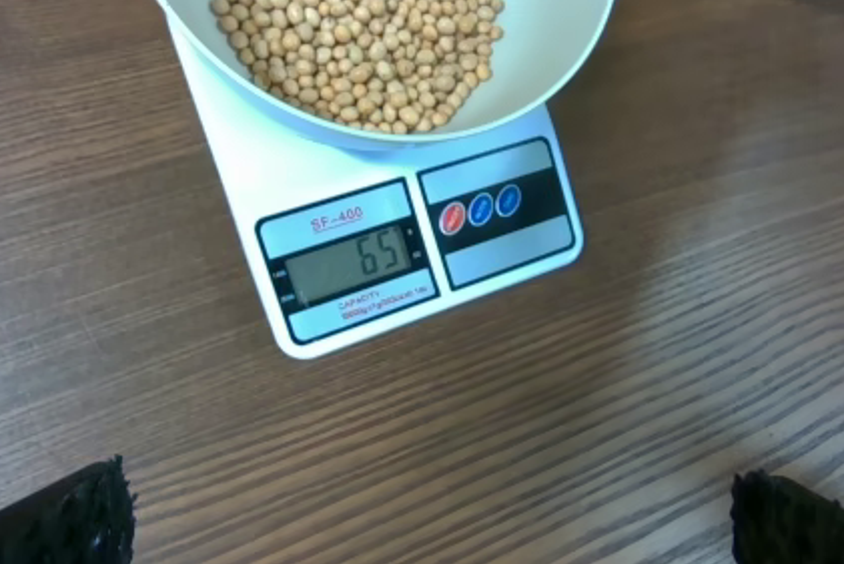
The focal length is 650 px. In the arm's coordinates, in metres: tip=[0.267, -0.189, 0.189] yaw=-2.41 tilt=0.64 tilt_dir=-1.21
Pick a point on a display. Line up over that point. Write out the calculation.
Display: pixel (357, 261)
Going straight down, the gripper lands at: (326, 404)
Offset right in the image ≈ 0.009 m
Offset up in the image ≈ 0.061 m
Image right, in the arm's axes = (cos(yaw), sin(yaw)) = (cos(-2.41), sin(-2.41)) = (-0.744, -0.668)
Image up, in the arm's axes = (-sin(yaw), cos(yaw)) = (0.668, -0.744)
Move = offset right × image right + offset up × image up = 0.009 × (-0.744, -0.668) + 0.061 × (0.668, -0.744) = (0.034, -0.051) m
Goal = tip + move = (0.267, -0.189) + (0.034, -0.051) = (0.301, -0.240) m
Length of the move = √(0.034² + (-0.051)²) = 0.061 m
Lined up before the move (within 0.02 m)? 0.061 ≥ 0.02, so no
